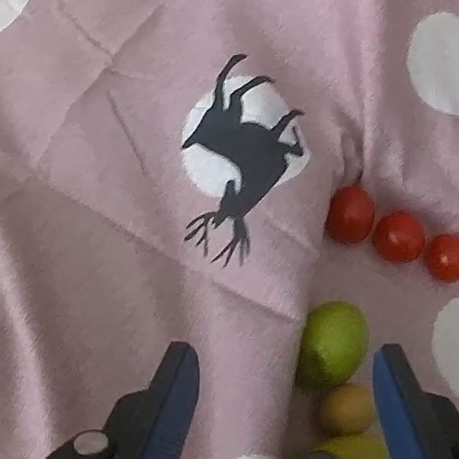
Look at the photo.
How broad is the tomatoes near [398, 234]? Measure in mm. 31 millimeters
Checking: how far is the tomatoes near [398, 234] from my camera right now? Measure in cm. 25.1 centimeters
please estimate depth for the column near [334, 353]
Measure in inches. 7.4 inches
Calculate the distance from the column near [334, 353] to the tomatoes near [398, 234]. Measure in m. 0.089 meters
